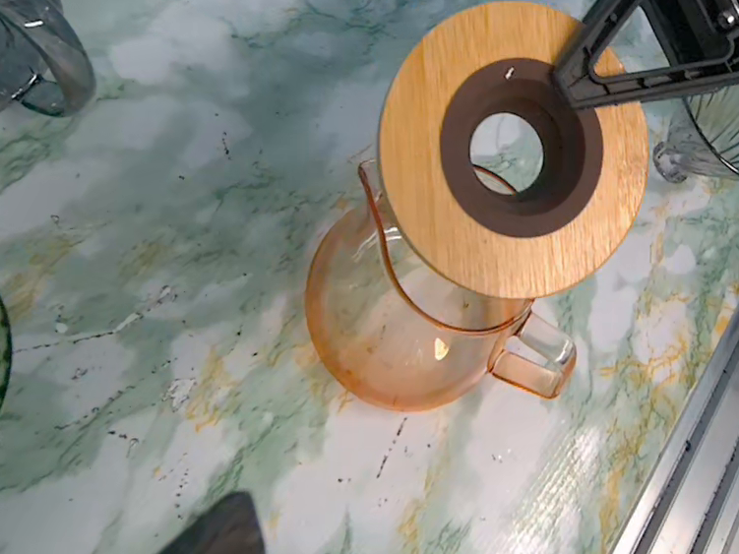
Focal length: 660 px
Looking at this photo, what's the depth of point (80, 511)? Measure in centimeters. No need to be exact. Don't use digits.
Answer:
Thirty-two centimetres
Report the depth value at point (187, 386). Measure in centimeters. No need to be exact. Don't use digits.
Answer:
Thirty-four centimetres
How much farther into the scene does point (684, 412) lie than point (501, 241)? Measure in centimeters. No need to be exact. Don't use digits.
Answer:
Sixteen centimetres
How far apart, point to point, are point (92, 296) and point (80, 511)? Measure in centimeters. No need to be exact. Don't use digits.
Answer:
Eight centimetres
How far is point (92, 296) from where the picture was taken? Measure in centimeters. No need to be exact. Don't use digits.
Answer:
Thirty-four centimetres
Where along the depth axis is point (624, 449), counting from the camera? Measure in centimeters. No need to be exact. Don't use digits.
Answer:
Thirty-seven centimetres
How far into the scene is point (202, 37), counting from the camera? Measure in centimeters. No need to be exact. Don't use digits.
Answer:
Thirty-eight centimetres
